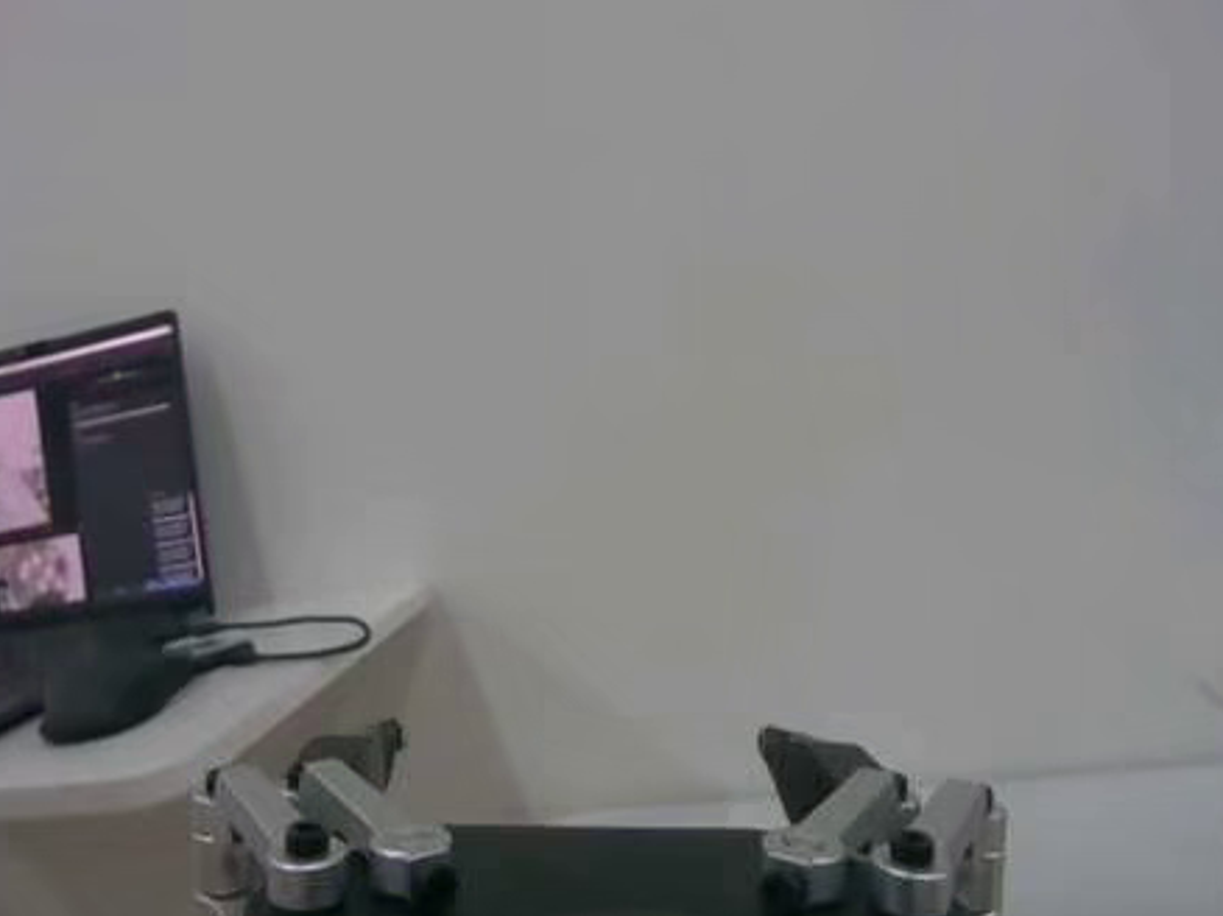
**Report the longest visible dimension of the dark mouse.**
Roughly 0.093 m

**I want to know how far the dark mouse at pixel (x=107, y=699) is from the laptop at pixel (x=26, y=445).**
Roughly 0.401 m

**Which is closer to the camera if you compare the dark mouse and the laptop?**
The dark mouse

